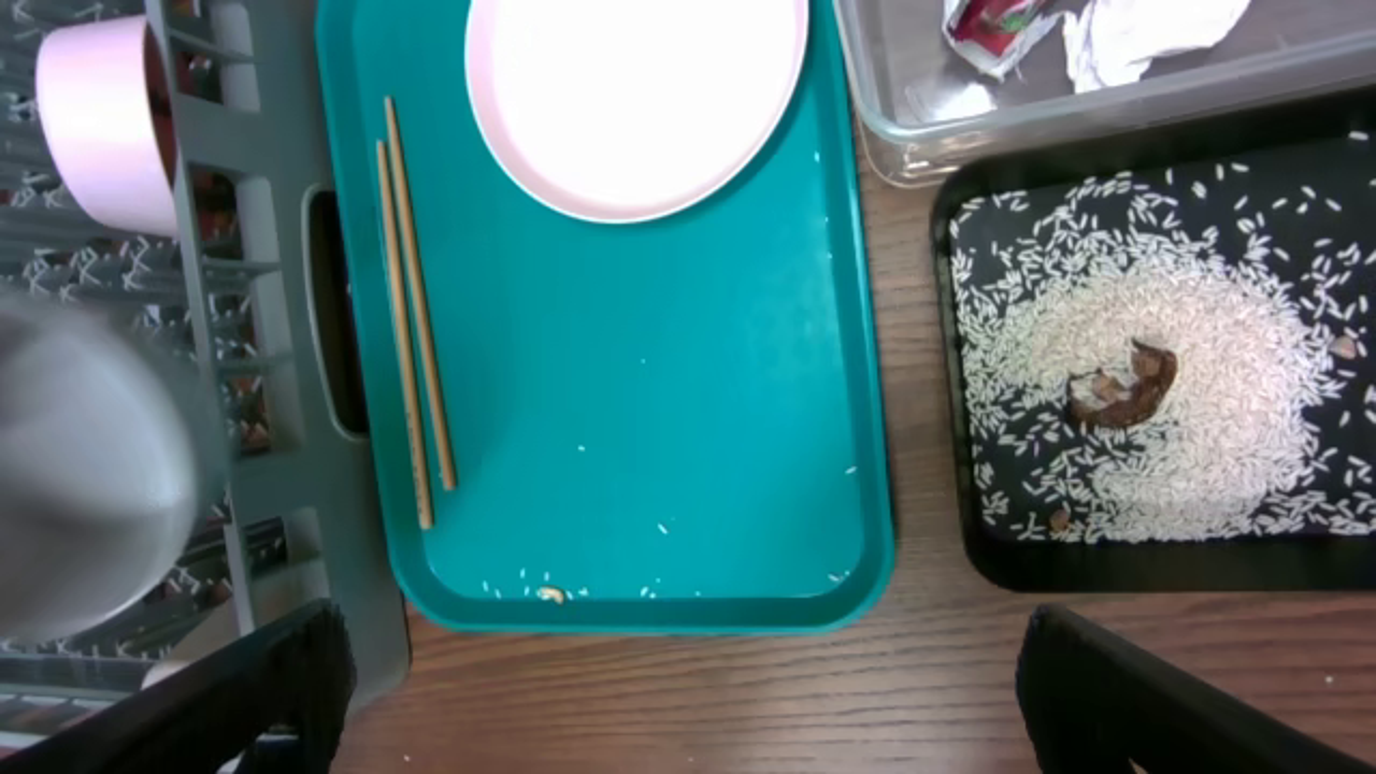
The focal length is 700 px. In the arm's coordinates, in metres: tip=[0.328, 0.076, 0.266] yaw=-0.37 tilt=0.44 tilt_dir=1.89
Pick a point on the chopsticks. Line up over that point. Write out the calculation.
Chopsticks: pixel (403, 323)
Spot straight below the gripper: (838, 406)
Gap right in the image ~ -0.262 m
Gap up in the image ~ 0.040 m
Image right, in the arm's axes = (cos(yaw), sin(yaw)) = (cos(-0.37), sin(-0.37)) = (0.932, -0.362)
Image up, in the arm's axes = (-sin(yaw), cos(yaw)) = (0.362, 0.932)
Move = gap right * image right + gap up * image up = -0.262 * (0.932, -0.362) + 0.040 * (0.362, 0.932) = (-0.230, 0.132) m
Target = tip + move = (0.328, 0.076) + (-0.230, 0.132) = (0.098, 0.208) m
Distance to move = sqrt((-0.230)**2 + 0.132**2) = 0.265 m
Lined up before moving (within 0.02 m)? 0.265 >= 0.02, so no
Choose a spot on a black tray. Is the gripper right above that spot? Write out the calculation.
Black tray: pixel (959, 495)
Spot straight below the gripper: (838, 406)
Gap right in the image ~ 0.058 m
Gap up in the image ~ -0.041 m
Image right, in the arm's axes = (cos(yaw), sin(yaw)) = (cos(-0.37), sin(-0.37)) = (0.932, -0.362)
Image up, in the arm's axes = (-sin(yaw), cos(yaw)) = (0.362, 0.932)
Move = gap right * image right + gap up * image up = 0.058 * (0.932, -0.362) + (-0.041) * (0.362, 0.932) = (0.039, -0.059) m
Target = tip + move = (0.328, 0.076) + (0.039, -0.059) = (0.367, 0.017) m
Distance to move = sqrt(0.039**2 + (-0.059)**2) = 0.071 m
Lined up (within 0.02 m)? 0.071 >= 0.02, so no
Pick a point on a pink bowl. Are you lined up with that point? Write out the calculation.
Pink bowl: pixel (97, 125)
Spot straight below the gripper: (838, 406)
Gap right in the image ~ -0.346 m
Gap up in the image ~ 0.136 m
Image right, in the arm's axes = (cos(yaw), sin(yaw)) = (cos(-0.37), sin(-0.37)) = (0.932, -0.362)
Image up, in the arm's axes = (-sin(yaw), cos(yaw)) = (0.362, 0.932)
Move = gap right * image right + gap up * image up = -0.346 * (0.932, -0.362) + 0.136 * (0.362, 0.932) = (-0.273, 0.252) m
Target = tip + move = (0.328, 0.076) + (-0.273, 0.252) = (0.055, 0.328) m
Distance to move = sqrt((-0.273)**2 + 0.252**2) = 0.372 m
Lined up (within 0.02 m)? 0.372 >= 0.02, so no
